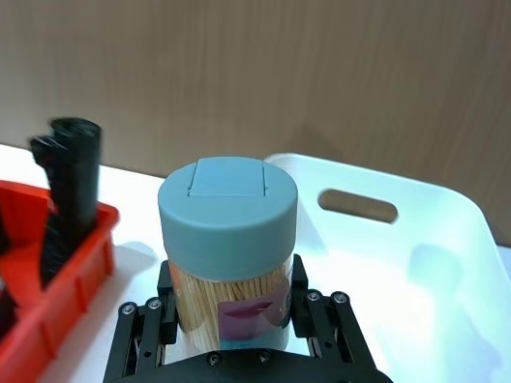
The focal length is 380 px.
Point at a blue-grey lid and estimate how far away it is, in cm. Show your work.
Position in the image: (227, 207)
Endpoints: (161, 218), (295, 218)
Size in pixels = 295 − 161 = 134 px
Actual size ≈ 3.9 cm
Distance from the camera = focal length × actual size / size in pixels = 380 × 3.9 / 134 = 11.1 cm
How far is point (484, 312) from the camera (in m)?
0.267
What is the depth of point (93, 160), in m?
0.311
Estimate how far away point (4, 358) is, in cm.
23.5
